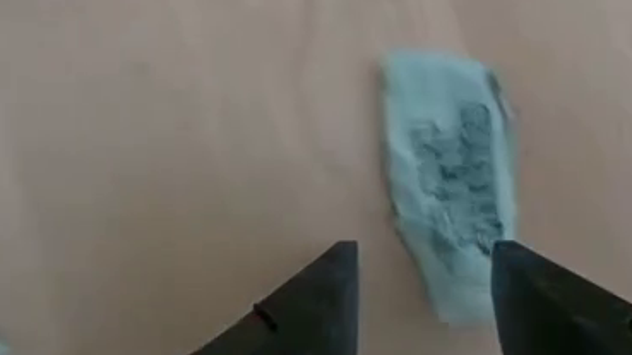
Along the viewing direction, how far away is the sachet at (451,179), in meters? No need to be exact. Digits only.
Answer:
0.12
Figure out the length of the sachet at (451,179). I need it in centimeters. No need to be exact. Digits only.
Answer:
6
